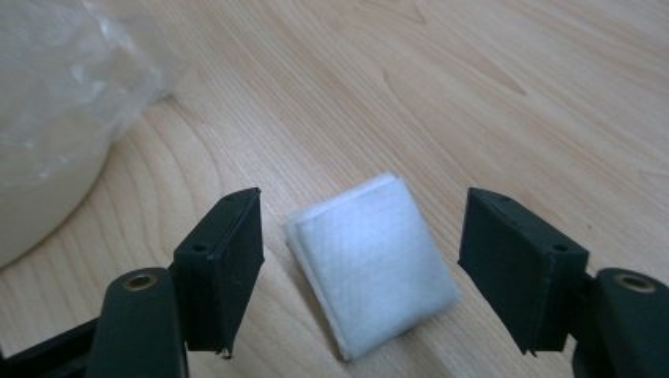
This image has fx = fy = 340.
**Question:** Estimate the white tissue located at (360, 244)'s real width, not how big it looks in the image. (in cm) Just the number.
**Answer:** 4.3

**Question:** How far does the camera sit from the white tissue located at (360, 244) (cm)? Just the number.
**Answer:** 11.4

